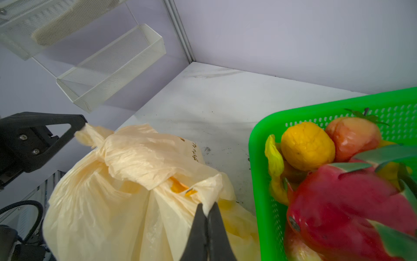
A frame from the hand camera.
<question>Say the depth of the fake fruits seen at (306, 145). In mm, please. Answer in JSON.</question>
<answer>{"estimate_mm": 194}</answer>
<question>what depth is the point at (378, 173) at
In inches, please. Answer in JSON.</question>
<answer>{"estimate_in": 6.3}</answer>
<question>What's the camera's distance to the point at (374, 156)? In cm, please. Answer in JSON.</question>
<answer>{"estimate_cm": 17.4}</answer>
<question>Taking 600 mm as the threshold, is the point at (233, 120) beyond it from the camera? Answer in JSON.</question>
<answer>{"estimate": false}</answer>
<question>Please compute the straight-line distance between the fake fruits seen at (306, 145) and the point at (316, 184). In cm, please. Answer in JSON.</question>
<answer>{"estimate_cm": 5.2}</answer>
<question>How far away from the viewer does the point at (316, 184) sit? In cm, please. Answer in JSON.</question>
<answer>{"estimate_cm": 15.9}</answer>
